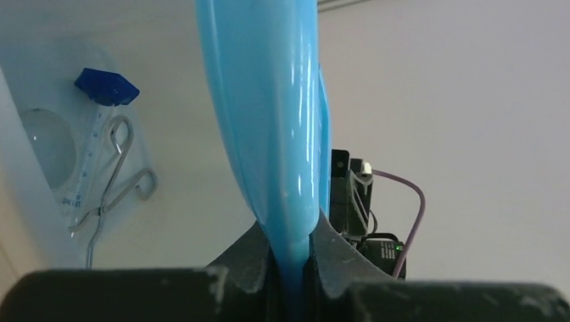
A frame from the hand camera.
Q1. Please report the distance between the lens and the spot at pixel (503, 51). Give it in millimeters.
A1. Estimated at 815mm.

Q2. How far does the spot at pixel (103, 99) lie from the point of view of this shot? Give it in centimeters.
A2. Its depth is about 37.5cm.

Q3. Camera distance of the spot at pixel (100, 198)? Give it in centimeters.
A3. Roughly 36.3cm from the viewpoint.

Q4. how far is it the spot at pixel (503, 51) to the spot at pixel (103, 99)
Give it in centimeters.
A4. About 83.4cm.

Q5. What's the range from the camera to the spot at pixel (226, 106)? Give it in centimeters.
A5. It's roughly 9.2cm from the lens.

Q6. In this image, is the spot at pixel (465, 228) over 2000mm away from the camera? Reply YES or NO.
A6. NO

